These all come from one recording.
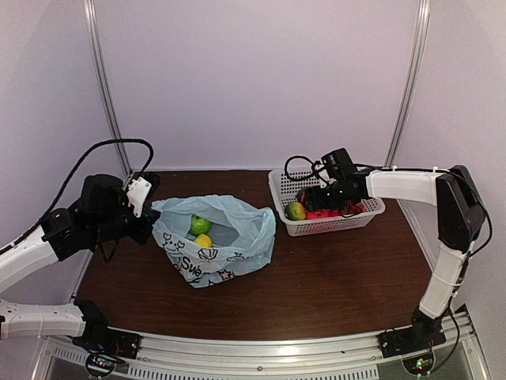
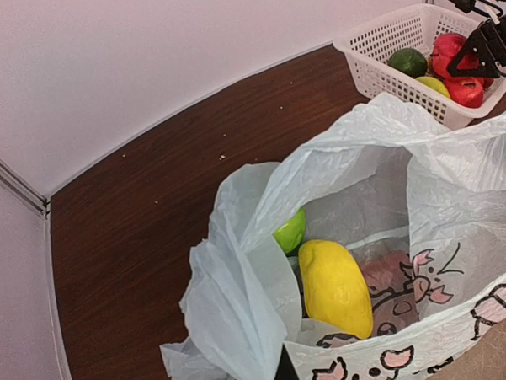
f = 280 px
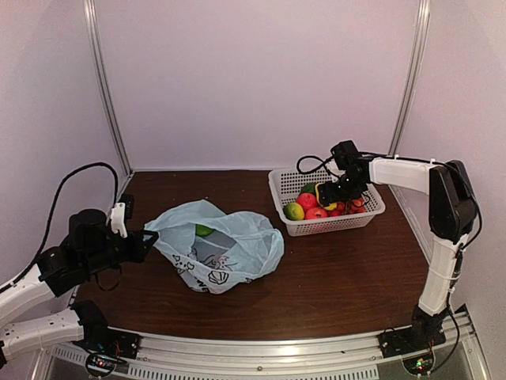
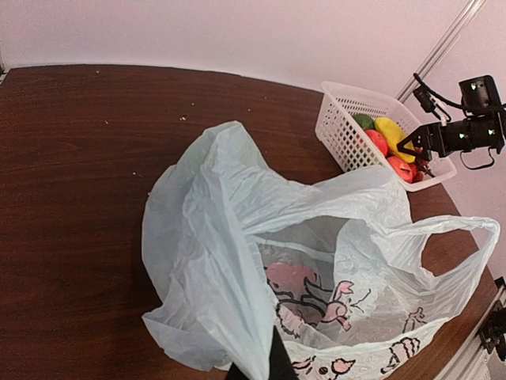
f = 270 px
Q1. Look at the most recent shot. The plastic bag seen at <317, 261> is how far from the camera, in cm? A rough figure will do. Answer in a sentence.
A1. The image puts the plastic bag seen at <317, 261> at a depth of 31 cm.

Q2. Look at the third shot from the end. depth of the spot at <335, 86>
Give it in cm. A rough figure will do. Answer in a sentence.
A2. From the lens, the spot at <335, 86> is about 49 cm away.

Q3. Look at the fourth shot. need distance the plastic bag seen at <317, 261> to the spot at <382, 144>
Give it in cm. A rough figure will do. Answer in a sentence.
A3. distance from the plastic bag seen at <317, 261> to the spot at <382, 144> is roughly 31 cm

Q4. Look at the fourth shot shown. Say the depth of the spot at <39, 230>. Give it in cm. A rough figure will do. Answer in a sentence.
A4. The z-distance from the camera to the spot at <39, 230> is 22 cm.

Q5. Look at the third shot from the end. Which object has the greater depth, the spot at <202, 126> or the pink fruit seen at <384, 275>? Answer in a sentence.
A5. Of the spot at <202, 126> and the pink fruit seen at <384, 275>, the more distant from the viewpoint is the spot at <202, 126>.

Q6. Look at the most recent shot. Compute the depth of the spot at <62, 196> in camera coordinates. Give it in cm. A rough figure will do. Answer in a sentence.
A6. The camera sees the spot at <62, 196> at a depth of 26 cm.

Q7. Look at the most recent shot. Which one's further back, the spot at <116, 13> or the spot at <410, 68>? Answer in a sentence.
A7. Of the spot at <116, 13> and the spot at <410, 68>, the camera is farther from the spot at <410, 68>.

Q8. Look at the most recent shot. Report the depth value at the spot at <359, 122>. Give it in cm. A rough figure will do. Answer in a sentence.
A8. In camera coordinates, the spot at <359, 122> has a depth of 53 cm.

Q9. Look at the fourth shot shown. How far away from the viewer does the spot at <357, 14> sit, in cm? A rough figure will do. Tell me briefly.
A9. The depth of the spot at <357, 14> is 53 cm.

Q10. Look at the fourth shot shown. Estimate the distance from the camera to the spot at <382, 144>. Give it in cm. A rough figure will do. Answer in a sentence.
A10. Relative to the camera, the spot at <382, 144> sits at a depth of 48 cm.

